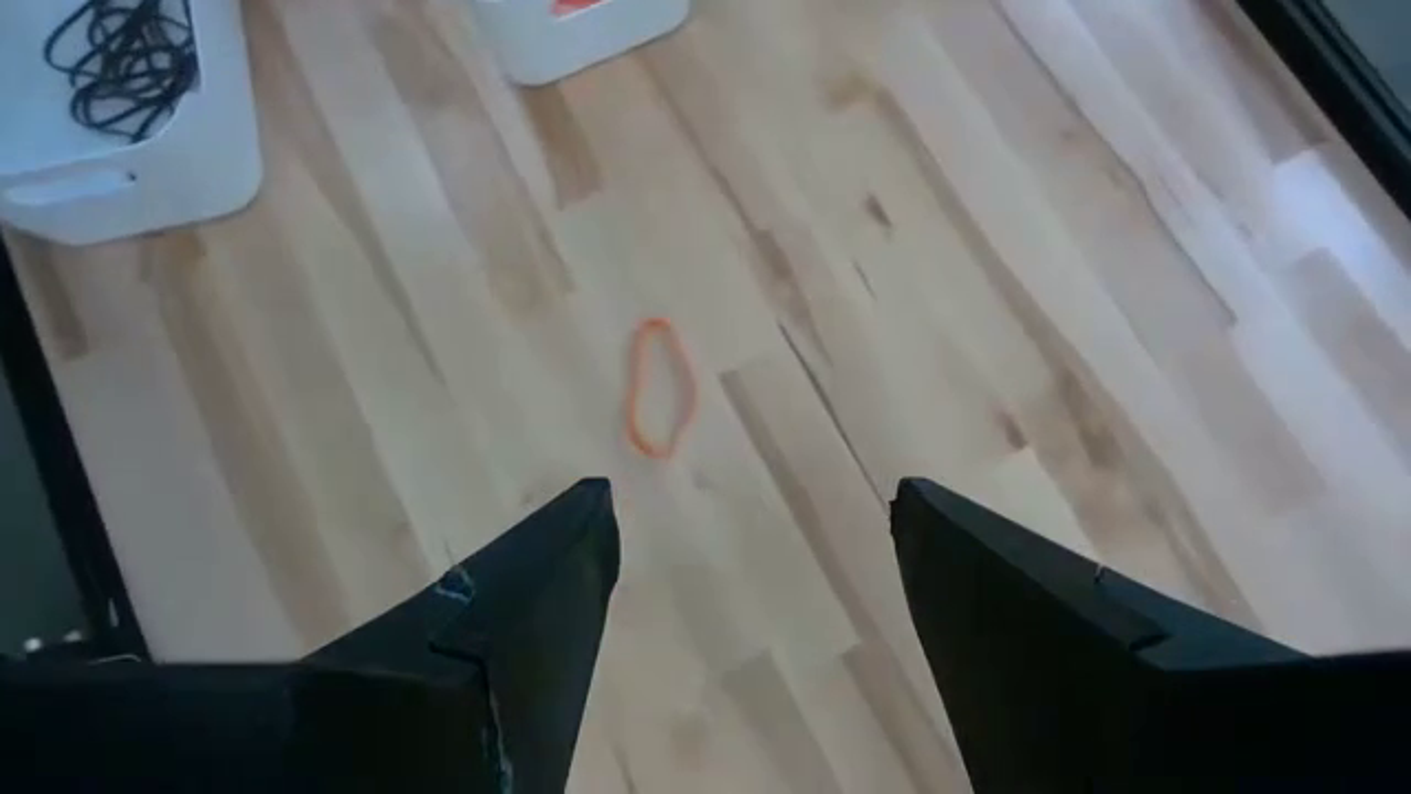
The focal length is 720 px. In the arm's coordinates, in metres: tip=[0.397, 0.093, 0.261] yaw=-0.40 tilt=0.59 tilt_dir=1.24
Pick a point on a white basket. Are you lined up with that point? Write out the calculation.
White basket: at (95, 188)
Going straight down, the gripper lands at: (746, 547)
Offset right in the picture ≈ -0.319 m
Offset up in the picture ≈ 0.170 m
Picture right, in the arm's axes = (cos(yaw), sin(yaw)) = (cos(-0.40), sin(-0.40)) = (0.921, -0.389)
Picture up, in the arm's axes = (-sin(yaw), cos(yaw)) = (0.389, 0.921)
Move = offset right · picture right + offset up · picture up = -0.319 · (0.921, -0.389) + 0.170 · (0.389, 0.921) = (-0.228, 0.281) m
Target = tip + move = (0.397, 0.093) + (-0.228, 0.281) = (0.169, 0.374) m
Length of the move = √((-0.228)² + 0.281²) = 0.362 m
Lined up (within 0.02 m)? 0.362 ≥ 0.02, so no
